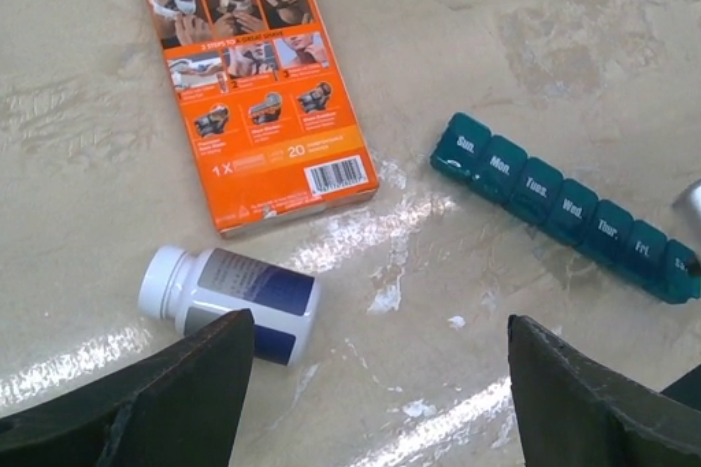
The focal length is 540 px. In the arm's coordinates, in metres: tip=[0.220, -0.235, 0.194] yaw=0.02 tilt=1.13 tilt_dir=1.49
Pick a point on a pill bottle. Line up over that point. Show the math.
Pill bottle: at (188, 288)
Where the gripper would land: (328, 358)
Offset right in the image ~ -0.074 m
Offset up in the image ~ 0.030 m
Image right, in the arm's axes = (cos(yaw), sin(yaw)) = (cos(0.02), sin(0.02)) = (1.000, 0.020)
Image up, in the arm's axes = (-sin(yaw), cos(yaw)) = (-0.020, 1.000)
Move = offset right * image right + offset up * image up = -0.074 * (1.000, 0.020) + 0.030 * (-0.020, 1.000) = (-0.075, 0.029) m
New position = tip + move = (0.220, -0.235) + (-0.075, 0.029) = (0.145, -0.206) m
Length of the move = sqrt((-0.075)**2 + 0.029**2) = 0.080 m
Lined up to begin with (within 0.02 m)? 0.080 >= 0.02, so no
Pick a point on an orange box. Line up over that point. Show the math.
Orange box: at (273, 130)
Where the gripper would land: (328, 358)
Offset right in the image ~ -0.039 m
Offset up in the image ~ 0.130 m
Image right, in the arm's axes = (cos(yaw), sin(yaw)) = (cos(0.02), sin(0.02)) = (1.000, 0.020)
Image up, in the arm's axes = (-sin(yaw), cos(yaw)) = (-0.020, 1.000)
Move = offset right * image right + offset up * image up = -0.039 * (1.000, 0.020) + 0.130 * (-0.020, 1.000) = (-0.042, 0.129) m
New position = tip + move = (0.220, -0.235) + (-0.042, 0.129) = (0.178, -0.106) m
Length of the move = sqrt((-0.042)**2 + 0.129**2) = 0.136 m
Lined up to begin with (within 0.02 m)? 0.136 >= 0.02, so no
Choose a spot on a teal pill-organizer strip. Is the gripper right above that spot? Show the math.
Teal pill-organizer strip: at (477, 158)
Where the gripper would land: (328, 358)
Offset right in the image ~ 0.090 m
Offset up in the image ~ 0.126 m
Image right, in the arm's axes = (cos(yaw), sin(yaw)) = (cos(0.02), sin(0.02)) = (1.000, 0.020)
Image up, in the arm's axes = (-sin(yaw), cos(yaw)) = (-0.020, 1.000)
Move = offset right * image right + offset up * image up = 0.090 * (1.000, 0.020) + 0.126 * (-0.020, 1.000) = (0.087, 0.128) m
New position = tip + move = (0.220, -0.235) + (0.087, 0.128) = (0.307, -0.107) m
Length of the move = sqrt(0.087**2 + 0.128**2) = 0.155 m
Lined up (within 0.02 m)? 0.155 >= 0.02, so no
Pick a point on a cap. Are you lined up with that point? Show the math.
Cap: at (163, 266)
Where the gripper would land: (328, 358)
Offset right in the image ~ -0.088 m
Offset up in the image ~ 0.042 m
Image right, in the arm's axes = (cos(yaw), sin(yaw)) = (cos(0.02), sin(0.02)) = (1.000, 0.020)
Image up, in the arm's axes = (-sin(yaw), cos(yaw)) = (-0.020, 1.000)
Move = offset right * image right + offset up * image up = -0.088 * (1.000, 0.020) + 0.042 * (-0.020, 1.000) = (-0.089, 0.040) m
New position = tip + move = (0.220, -0.235) + (-0.089, 0.040) = (0.131, -0.195) m
Length of the move = sqrt((-0.089)**2 + 0.040**2) = 0.098 m
Lined up (within 0.02 m)? 0.098 >= 0.02, so no
